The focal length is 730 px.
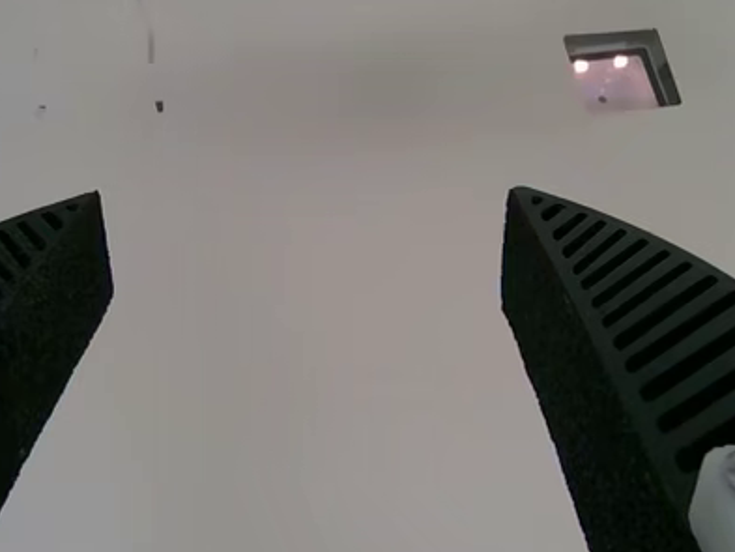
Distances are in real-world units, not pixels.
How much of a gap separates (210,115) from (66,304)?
263 millimetres

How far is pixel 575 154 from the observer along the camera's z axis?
394mm

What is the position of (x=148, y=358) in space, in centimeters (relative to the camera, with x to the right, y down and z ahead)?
(-9.9, 3.7, 33.3)

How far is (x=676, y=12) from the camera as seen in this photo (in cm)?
42.9

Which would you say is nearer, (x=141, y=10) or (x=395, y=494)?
(x=395, y=494)

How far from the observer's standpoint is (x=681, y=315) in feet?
0.310

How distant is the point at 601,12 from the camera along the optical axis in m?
0.420

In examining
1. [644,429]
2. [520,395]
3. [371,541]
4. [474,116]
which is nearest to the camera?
[644,429]

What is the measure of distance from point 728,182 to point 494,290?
6.08 inches

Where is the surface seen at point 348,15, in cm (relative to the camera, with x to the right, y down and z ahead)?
(-1.0, -14.4, 39.2)

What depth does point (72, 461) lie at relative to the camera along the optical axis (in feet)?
1.045

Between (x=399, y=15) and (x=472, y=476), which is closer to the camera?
(x=472, y=476)

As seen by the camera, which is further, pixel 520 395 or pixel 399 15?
pixel 399 15

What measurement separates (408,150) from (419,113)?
0.023m

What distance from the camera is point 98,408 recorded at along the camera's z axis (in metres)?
0.325

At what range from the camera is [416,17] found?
399mm

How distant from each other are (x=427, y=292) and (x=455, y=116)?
0.323ft

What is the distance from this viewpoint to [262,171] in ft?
1.191

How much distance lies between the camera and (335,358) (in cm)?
34.8

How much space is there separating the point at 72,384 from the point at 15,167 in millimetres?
108

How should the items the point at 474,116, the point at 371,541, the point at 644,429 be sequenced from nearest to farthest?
1. the point at 644,429
2. the point at 371,541
3. the point at 474,116

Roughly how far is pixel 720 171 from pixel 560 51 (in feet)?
0.367

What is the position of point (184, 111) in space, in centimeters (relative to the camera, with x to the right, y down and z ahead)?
(-9.3, -8.4, 36.3)
